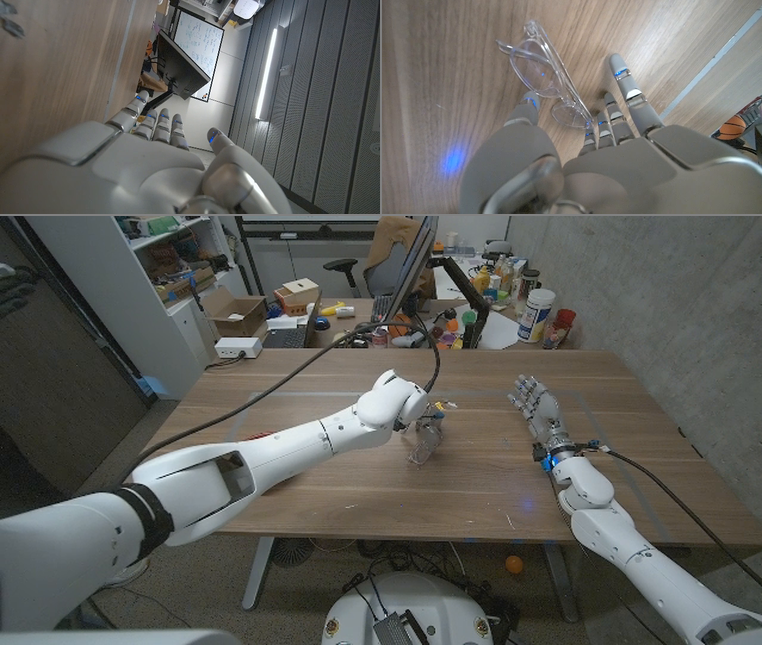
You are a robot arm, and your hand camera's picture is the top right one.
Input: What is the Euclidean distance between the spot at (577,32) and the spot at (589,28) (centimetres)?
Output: 1.4 centimetres
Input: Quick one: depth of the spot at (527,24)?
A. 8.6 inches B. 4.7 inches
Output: B. 4.7 inches
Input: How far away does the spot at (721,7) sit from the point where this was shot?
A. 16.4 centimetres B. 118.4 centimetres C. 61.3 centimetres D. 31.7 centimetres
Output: A. 16.4 centimetres
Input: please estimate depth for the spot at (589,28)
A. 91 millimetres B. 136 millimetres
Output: B. 136 millimetres
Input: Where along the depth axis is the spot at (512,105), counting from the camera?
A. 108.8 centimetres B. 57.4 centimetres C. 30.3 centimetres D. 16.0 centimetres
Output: D. 16.0 centimetres
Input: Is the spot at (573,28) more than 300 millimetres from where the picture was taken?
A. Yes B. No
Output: B. No
